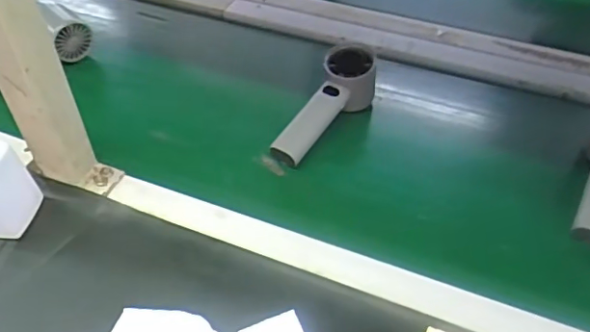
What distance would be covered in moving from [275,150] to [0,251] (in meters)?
0.268

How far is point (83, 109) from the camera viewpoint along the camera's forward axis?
0.626 metres

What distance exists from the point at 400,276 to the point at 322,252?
69 mm

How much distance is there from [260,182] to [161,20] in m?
0.344

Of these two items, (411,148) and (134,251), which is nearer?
(134,251)

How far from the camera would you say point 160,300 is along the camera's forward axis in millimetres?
440

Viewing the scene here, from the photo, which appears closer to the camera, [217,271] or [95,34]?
[217,271]

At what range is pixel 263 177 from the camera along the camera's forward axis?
1.759 feet

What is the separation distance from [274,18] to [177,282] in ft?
1.389

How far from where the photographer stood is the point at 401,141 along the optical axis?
570 mm

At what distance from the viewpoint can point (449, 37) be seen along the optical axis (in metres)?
0.693

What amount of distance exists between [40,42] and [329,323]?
1.036 ft

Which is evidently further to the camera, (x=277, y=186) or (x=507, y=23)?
(x=507, y=23)

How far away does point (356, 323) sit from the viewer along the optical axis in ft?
1.381

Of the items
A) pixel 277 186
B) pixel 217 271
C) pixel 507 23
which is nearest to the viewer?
pixel 217 271

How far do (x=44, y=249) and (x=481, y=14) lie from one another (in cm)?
124.6

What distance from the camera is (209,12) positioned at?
2.489 feet

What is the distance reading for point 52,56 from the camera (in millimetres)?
438

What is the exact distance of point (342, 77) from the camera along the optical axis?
57.3 centimetres

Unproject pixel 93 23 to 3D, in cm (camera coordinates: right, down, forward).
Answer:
(-27.4, -19.4, 73.3)

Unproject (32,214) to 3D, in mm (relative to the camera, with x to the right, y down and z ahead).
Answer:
(-242, 44, 497)

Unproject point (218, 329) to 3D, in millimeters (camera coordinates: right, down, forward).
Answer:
(-60, 128, 424)

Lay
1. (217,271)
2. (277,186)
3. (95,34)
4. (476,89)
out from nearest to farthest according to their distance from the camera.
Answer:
(217,271) < (277,186) < (476,89) < (95,34)
